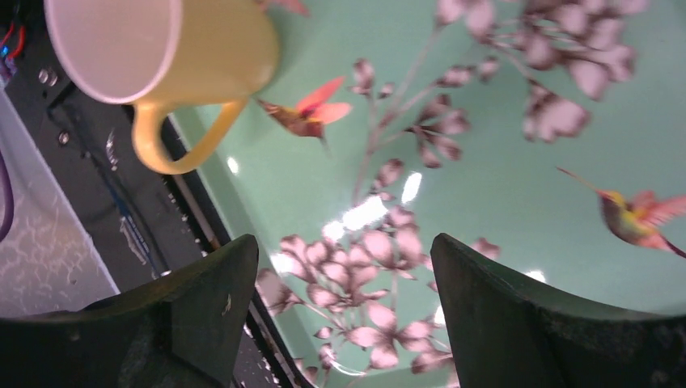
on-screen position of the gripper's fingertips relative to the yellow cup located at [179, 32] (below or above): Below
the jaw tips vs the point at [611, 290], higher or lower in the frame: Higher
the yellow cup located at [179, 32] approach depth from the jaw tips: 6.4 cm
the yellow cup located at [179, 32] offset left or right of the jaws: Left by 6.9 cm
